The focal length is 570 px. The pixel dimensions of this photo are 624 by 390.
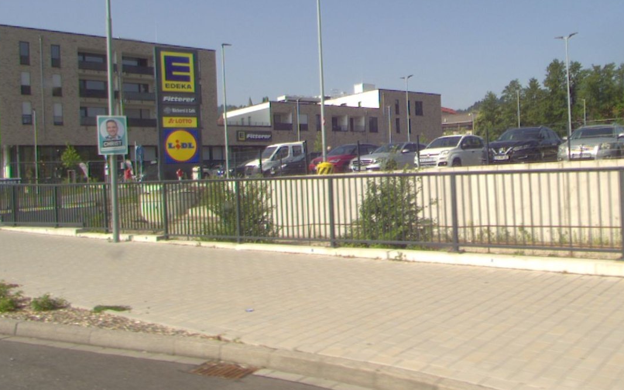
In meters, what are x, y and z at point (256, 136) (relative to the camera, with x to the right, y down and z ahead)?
(-7.38, -7.84, 81.84)

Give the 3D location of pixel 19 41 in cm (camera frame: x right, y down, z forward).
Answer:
(-3059, -1590, 6645)

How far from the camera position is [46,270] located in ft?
32.9

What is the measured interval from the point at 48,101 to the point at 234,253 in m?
64.3

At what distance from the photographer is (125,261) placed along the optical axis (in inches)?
420

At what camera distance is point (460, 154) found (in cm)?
2001

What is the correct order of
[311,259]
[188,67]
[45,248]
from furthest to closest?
[188,67]
[45,248]
[311,259]

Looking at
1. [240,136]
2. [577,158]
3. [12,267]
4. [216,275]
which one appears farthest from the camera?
[240,136]

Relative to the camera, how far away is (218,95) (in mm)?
78806

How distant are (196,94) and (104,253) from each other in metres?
26.1

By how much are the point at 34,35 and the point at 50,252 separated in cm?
6241

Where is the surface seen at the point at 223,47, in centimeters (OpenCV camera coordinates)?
(-510, -847, 3521)

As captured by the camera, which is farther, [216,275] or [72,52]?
[72,52]

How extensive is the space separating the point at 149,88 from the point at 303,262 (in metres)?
71.5

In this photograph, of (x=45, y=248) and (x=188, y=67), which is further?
(x=188, y=67)

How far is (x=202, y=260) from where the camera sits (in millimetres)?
10185

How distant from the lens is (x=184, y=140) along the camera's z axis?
1434 inches

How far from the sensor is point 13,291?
8.23 m

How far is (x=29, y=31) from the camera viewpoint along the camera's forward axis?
66.9 m

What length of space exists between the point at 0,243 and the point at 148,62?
65756 millimetres

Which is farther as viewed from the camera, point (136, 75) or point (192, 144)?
point (136, 75)

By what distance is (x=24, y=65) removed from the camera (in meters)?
66.7

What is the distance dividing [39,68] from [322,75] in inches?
2163
